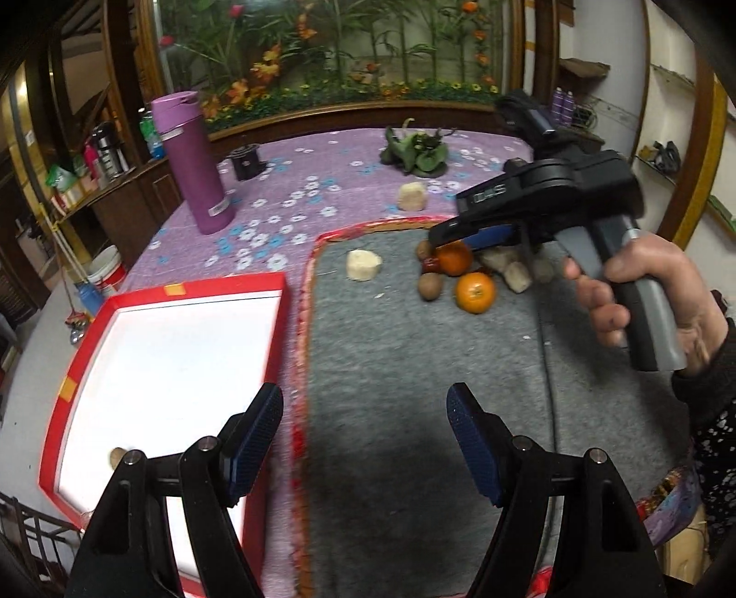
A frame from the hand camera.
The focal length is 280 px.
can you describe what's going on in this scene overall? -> a person's hand is holding a black and grey gripper device over a table with a grey mat, where some orange fruits and small brown and pale items are grouped together. a white tray with a red rim sits to the left, and a tall purple flask and a leafy green item are further back. behind the table there's a large framed panel with plants and flowers.
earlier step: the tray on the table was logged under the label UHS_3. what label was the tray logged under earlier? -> it was logged as UHS_3
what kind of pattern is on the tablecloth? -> it has small white and blue flowers scattered over a purple background.
Give me the range from the camera to the spot at pixel <294, 71>. No need to be exact. -> About 93 cm
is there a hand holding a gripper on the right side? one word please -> yes
quick check: the grey felt mat near <414, 359> or the spot at pixel <470, 99> closer to cam? -> The grey felt mat near <414, 359>
